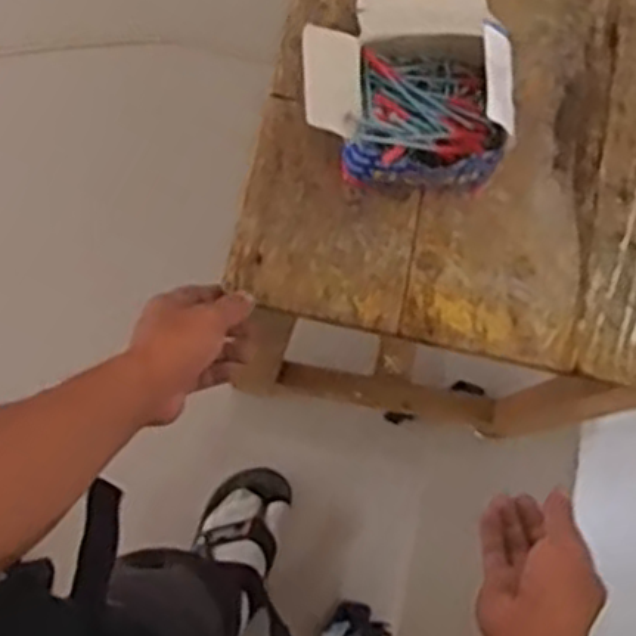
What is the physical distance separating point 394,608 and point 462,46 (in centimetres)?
218.3

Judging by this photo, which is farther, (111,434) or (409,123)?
(409,123)

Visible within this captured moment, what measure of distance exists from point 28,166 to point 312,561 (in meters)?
1.206

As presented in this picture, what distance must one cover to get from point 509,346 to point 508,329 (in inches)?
0.52

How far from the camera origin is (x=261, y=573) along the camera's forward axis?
4.451ft

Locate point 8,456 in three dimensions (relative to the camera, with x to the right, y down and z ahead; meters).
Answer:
(-0.169, 0.075, 0.527)

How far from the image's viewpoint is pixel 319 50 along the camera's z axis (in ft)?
2.301

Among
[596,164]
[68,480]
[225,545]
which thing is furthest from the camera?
[225,545]

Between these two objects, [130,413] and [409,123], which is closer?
[130,413]

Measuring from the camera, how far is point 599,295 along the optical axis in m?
0.803

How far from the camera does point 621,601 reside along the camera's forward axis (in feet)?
3.578

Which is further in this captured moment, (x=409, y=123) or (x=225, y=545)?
(x=225, y=545)

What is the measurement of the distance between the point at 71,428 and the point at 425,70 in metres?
0.411

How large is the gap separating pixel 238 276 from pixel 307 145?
0.423 feet

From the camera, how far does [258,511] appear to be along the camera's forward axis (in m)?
1.408

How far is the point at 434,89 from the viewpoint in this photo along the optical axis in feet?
2.542

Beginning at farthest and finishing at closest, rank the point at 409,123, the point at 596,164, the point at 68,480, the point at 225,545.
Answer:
1. the point at 225,545
2. the point at 596,164
3. the point at 409,123
4. the point at 68,480

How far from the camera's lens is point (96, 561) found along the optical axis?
2.324 feet

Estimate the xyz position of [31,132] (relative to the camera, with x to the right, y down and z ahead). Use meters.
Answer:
(-0.432, -0.279, 1.409)

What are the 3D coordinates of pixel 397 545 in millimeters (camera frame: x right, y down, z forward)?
(215, 612, 2691)

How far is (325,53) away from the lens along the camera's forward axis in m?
0.705

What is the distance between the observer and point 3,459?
0.523 metres

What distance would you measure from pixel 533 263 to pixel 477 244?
0.049 meters
